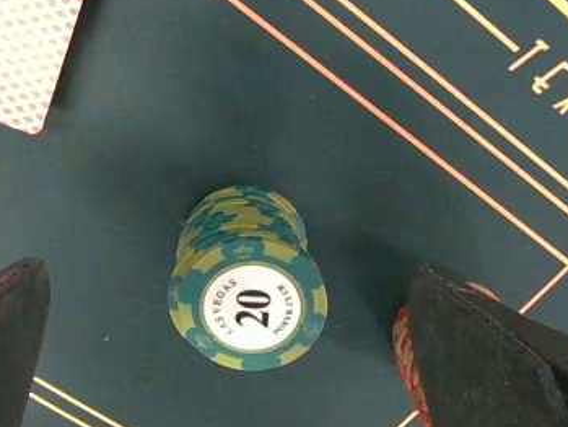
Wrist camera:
the camera and the surface at (44, 43) more than 0.089 m apart?
yes
Camera distance of the surface at (194, 43)? [m]
0.188 m
How far into the scene is the surface at (394, 162), counting from the camera? [m]
0.206 m
Which of these is closer to the viewer: the surface at (129, 214) or the surface at (519, 330)?
the surface at (519, 330)
